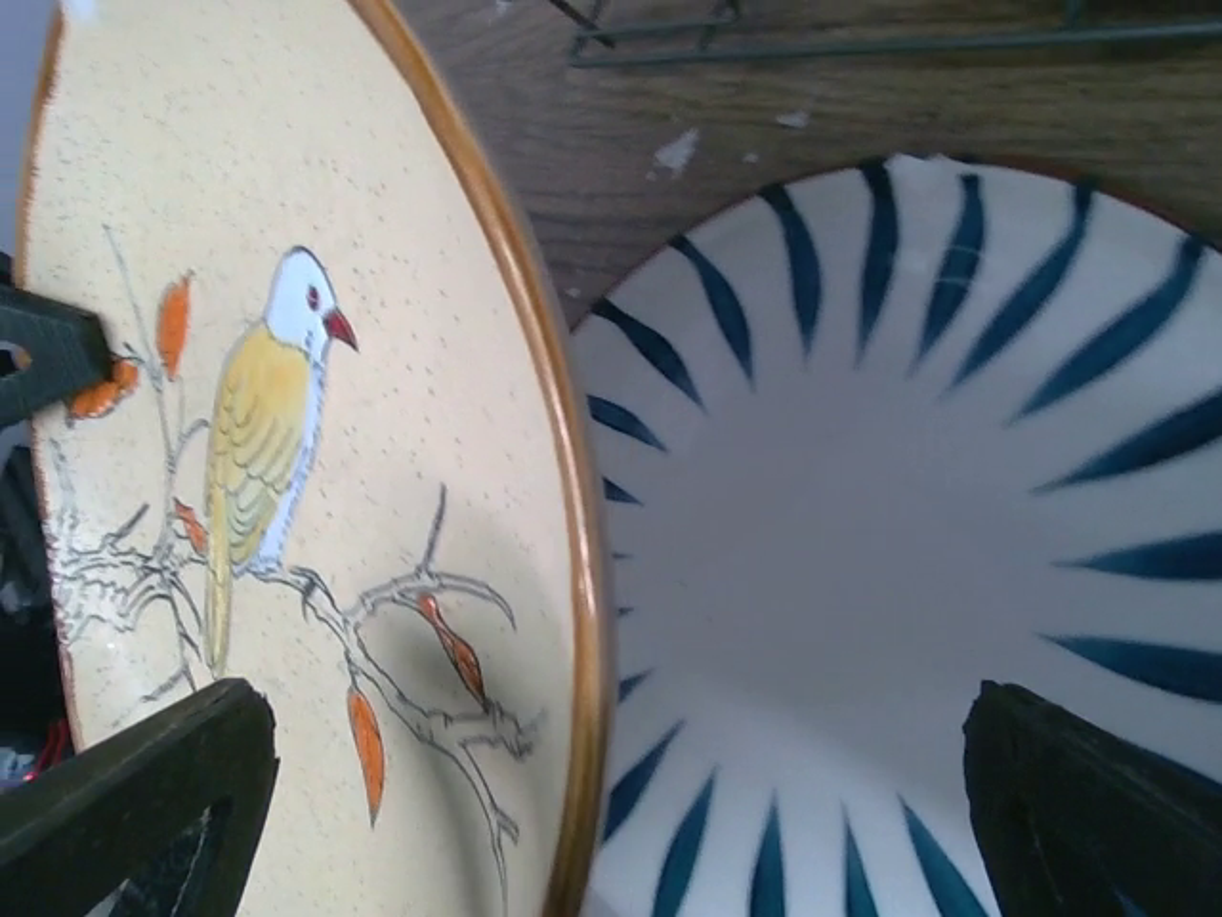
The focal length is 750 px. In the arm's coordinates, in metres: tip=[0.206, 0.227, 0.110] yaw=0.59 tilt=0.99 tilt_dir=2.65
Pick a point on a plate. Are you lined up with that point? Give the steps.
Plate: at (905, 402)
Where the gripper would land if it went straight down: (619, 727)
Offset right in the picture ~ 0.022 m
Offset up in the picture ~ 0.076 m
Picture right, in the arm's axes = (cos(yaw), sin(yaw)) = (cos(0.59), sin(0.59)) = (0.831, 0.556)
Picture up, in the arm's axes = (-sin(yaw), cos(yaw)) = (-0.556, 0.831)
Move = offset right * picture right + offset up * picture up = 0.022 * (0.831, 0.556) + 0.076 * (-0.556, 0.831) = (-0.024, 0.075) m
New position = tip + move = (0.206, 0.227) + (-0.024, 0.075) = (0.182, 0.302) m
Distance to move = sqrt((-0.024)**2 + 0.075**2) = 0.079 m
Lined up (within 0.02 m)? 0.079 >= 0.02, so no
